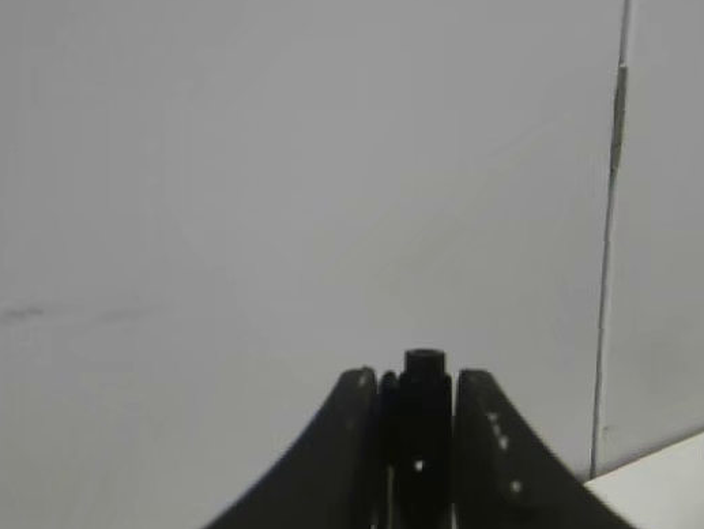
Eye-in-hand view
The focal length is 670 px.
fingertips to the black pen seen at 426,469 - 1.8cm
